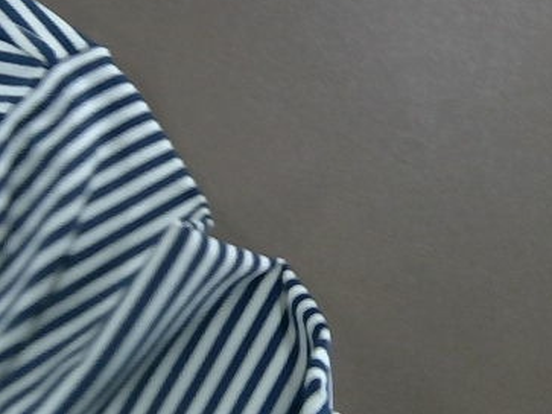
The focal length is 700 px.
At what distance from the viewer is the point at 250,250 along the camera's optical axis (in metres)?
0.194

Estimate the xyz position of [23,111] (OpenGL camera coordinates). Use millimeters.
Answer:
(-69, 26, -190)

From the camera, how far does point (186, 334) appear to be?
0.183m

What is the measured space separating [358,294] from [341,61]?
6.6cm

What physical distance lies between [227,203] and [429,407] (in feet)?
0.248

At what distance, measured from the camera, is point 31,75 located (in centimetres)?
19.3

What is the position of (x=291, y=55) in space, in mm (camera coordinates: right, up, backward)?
(4, 44, -201)

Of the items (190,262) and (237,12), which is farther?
(237,12)

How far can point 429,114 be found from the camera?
19.8cm

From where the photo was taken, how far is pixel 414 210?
19.5cm

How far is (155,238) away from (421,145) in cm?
7.8

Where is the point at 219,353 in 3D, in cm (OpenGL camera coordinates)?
(-1.4, -3.7, -18.2)

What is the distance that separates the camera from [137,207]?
189 millimetres

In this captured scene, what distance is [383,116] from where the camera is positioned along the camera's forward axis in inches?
7.81

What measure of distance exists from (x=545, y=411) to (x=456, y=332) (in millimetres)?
29

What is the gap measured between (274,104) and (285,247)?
4.1 cm

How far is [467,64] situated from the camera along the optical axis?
0.655 feet

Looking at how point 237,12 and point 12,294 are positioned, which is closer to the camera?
point 12,294

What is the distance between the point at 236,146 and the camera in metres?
0.198
